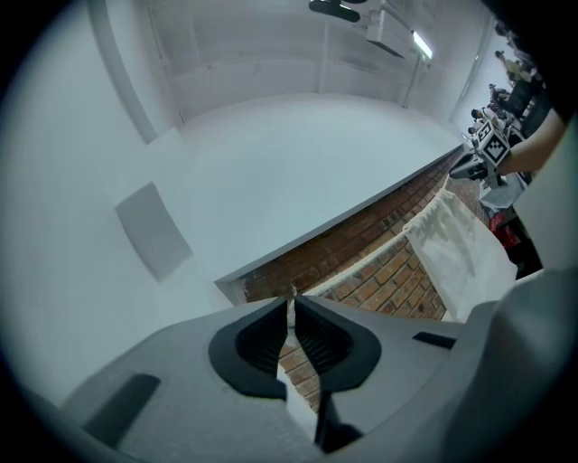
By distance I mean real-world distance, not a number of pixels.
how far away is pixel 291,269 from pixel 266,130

About 78.9 centimetres.

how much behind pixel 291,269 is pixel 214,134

About 22.8 centimetres.

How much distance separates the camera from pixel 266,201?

About 46.0 centimetres.

